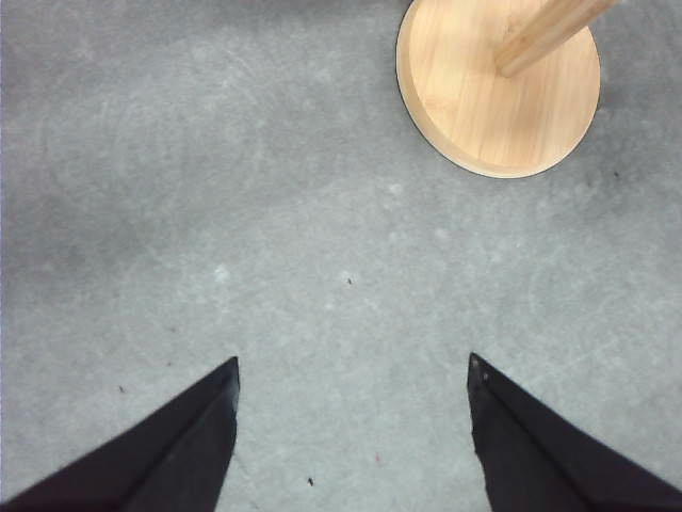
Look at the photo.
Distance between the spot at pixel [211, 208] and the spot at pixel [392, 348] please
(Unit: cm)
15 cm
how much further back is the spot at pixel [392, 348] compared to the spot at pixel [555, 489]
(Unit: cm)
24 cm
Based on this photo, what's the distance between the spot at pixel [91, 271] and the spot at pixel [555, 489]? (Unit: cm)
28 cm
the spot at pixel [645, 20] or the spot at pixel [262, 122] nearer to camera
the spot at pixel [262, 122]
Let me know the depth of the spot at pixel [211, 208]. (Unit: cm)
30 cm
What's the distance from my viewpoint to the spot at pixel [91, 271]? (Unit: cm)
29 cm
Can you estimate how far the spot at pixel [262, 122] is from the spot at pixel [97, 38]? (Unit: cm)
11 cm
